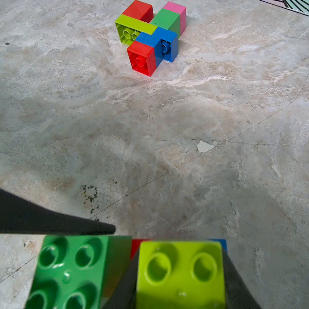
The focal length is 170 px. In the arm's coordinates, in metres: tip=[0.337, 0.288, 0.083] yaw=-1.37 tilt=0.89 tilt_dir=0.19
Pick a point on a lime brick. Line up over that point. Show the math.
Lime brick: pixel (181, 268)
Spot straight below the gripper: (177, 251)
Error right in the image: about 0.001 m
Error up in the image: about -0.002 m
Image right, in the arm's axes = (cos(yaw), sin(yaw)) = (cos(-1.37), sin(-1.37)) = (0.199, -0.980)
Image up, in the arm's axes = (-sin(yaw), cos(yaw)) = (0.980, 0.199)
Move = error right * image right + error up * image up = 0.001 * (0.199, -0.980) + (-0.002) * (0.980, 0.199) = (-0.002, -0.001) m
Goal = tip + move = (0.337, 0.288) + (-0.002, -0.001) = (0.335, 0.287) m
Distance to move = sqrt((-0.002)^2 + (-0.001)^2) = 0.002 m
Lined up before moving (within 0.02 m)? 0.002 < 0.02, so yes
